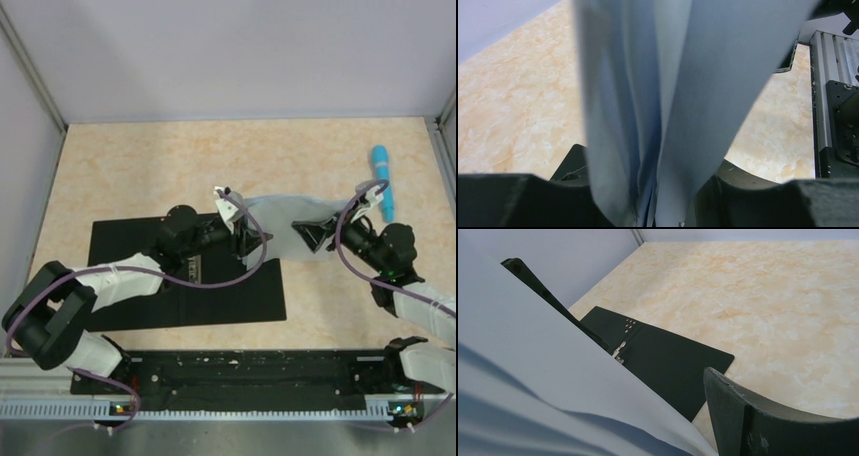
Prompt: Work out how far left or right the metal clip located at x=623, y=344 is from the claw.
Response: left by 7.8 cm

Prompt: find the forward offset of the metal clip located at x=623, y=344 from the fingertips along the tool axis
Response: 22.4 cm

